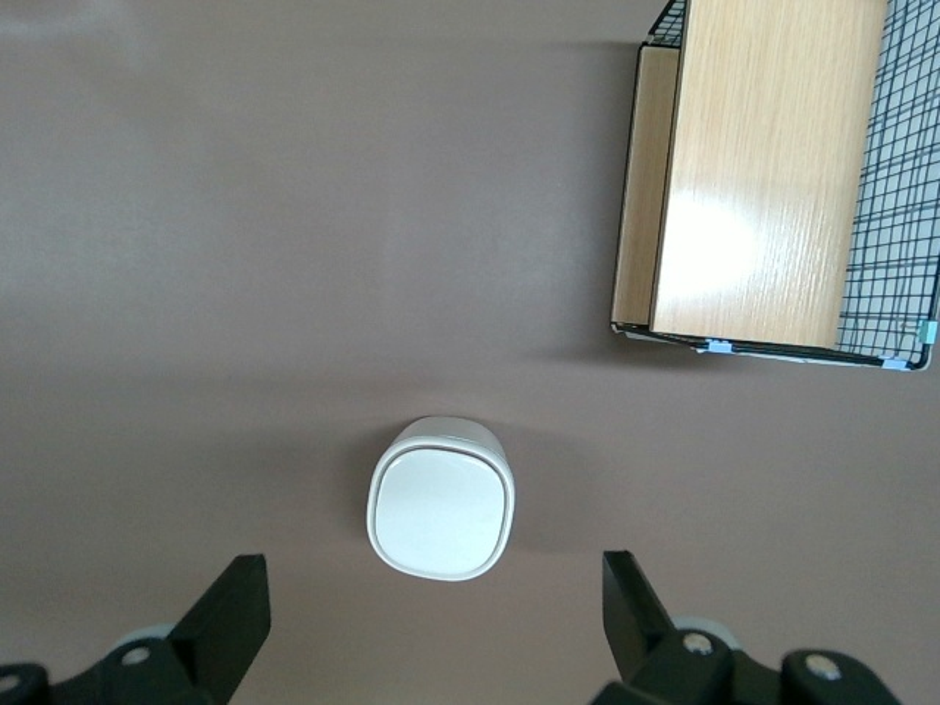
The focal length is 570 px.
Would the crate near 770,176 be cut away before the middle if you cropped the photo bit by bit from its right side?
Yes.
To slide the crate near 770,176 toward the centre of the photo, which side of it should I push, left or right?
Right.
